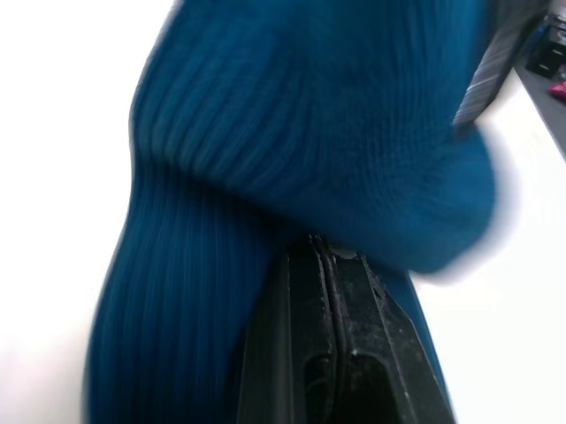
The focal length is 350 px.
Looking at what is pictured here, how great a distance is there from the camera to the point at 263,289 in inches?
2.84

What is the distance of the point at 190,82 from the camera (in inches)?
2.42

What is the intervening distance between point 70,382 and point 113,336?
21mm

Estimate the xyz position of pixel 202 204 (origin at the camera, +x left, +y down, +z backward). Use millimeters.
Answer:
(18, -1, -79)

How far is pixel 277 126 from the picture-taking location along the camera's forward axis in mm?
62

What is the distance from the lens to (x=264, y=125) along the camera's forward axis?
0.062 meters

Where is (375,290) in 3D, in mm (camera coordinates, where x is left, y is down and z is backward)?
(-17, 14, -63)

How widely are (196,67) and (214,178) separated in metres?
0.022

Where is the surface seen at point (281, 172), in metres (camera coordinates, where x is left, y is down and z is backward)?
(0.000, -0.007, -0.067)

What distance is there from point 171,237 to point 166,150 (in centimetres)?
1.9

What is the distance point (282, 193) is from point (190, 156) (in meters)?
0.019

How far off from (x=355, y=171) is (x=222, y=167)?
0.025 metres

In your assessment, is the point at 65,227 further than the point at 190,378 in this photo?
Yes

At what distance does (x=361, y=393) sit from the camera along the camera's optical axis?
0.181ft

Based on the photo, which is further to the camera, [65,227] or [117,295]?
[65,227]

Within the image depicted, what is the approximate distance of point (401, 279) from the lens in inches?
2.97

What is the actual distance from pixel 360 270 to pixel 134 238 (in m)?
0.049

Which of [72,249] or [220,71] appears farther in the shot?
[72,249]

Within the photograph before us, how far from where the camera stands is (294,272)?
6.7 cm

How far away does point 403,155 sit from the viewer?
64 millimetres

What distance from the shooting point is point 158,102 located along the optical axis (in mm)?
64
